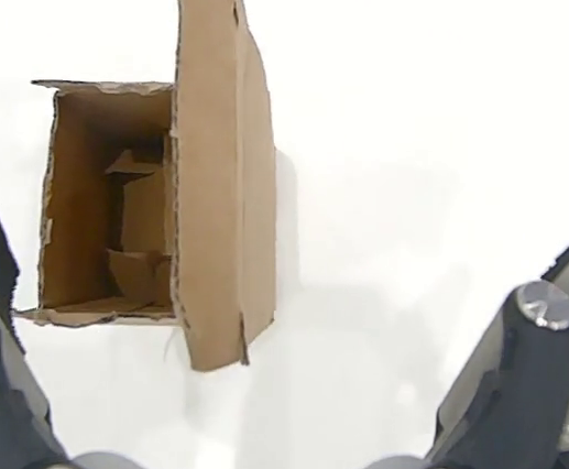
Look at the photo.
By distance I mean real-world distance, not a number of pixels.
Measured point to point, pixel (303,213) and pixel (396,46) are 10.2 centimeters apart.
Measured in 3D, the distance from pixel (265,382) to pixel (199,402) is 3.2 centimeters.
Pixel (199,402) appears at a camera distance of 26.0 centimeters.
As the crow flies, pixel (15,189) to pixel (346,468) is 21.2 centimeters.
